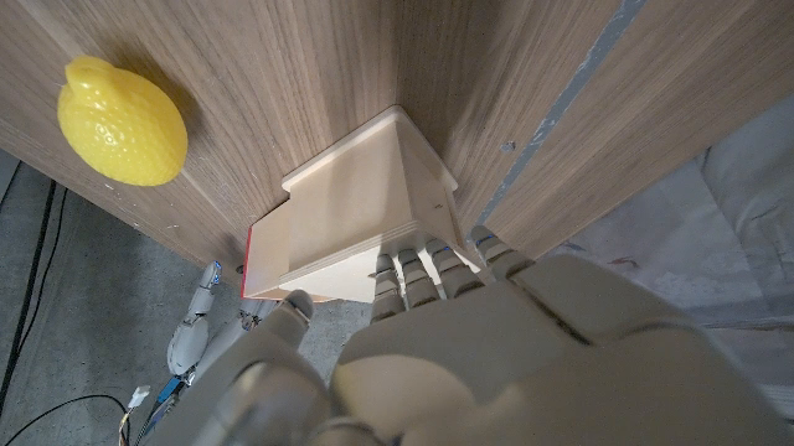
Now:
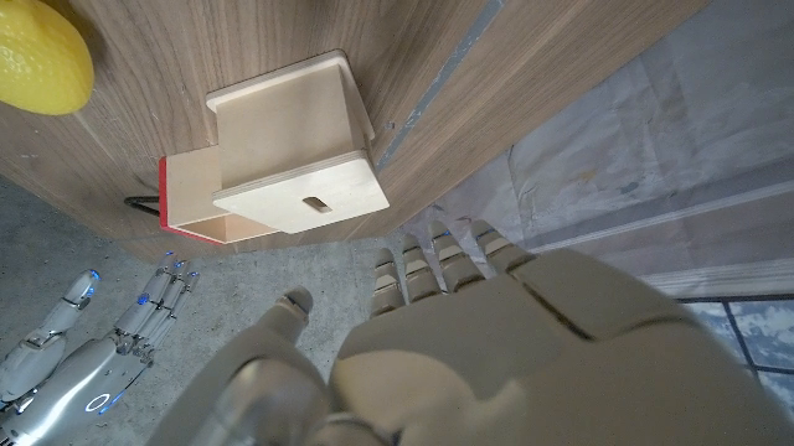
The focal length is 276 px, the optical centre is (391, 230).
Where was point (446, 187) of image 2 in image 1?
[586, 220]
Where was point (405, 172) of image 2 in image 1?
[528, 205]
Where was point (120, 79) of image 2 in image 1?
[219, 143]
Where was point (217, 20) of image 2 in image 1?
[293, 50]
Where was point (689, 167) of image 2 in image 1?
out of view
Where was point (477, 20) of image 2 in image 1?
out of view
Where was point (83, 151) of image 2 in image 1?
[207, 218]
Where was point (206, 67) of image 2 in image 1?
[291, 112]
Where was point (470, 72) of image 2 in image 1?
[645, 39]
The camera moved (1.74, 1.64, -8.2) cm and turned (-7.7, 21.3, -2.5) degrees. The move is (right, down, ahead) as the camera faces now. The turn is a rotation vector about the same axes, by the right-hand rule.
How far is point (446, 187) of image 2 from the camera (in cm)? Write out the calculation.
Same point in image 1: (586, 220)
Lens distortion: small
Corrected for the turn = (586, 220) rotated by (7.7, -21.3, 2.5) degrees = (462, 192)
Disparity in x = 462 - 446 = 16 px
Pixels from centre = 462 - 391 = 71 px
Depth = (focal length * move right - pixels from centre * move ahead) / disparity = (276 * 1.74 - 71 * (-8.2)) / 16 = (480.24 - (-582.2)) / 16 = 1062.44 / 16 = 66.4 cm
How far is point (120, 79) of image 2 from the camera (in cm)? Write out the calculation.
Same point in image 1: (219, 143)
Lens distortion: small, but non-square pixels can throw off triangulation
Depth ~ 23.4 cm
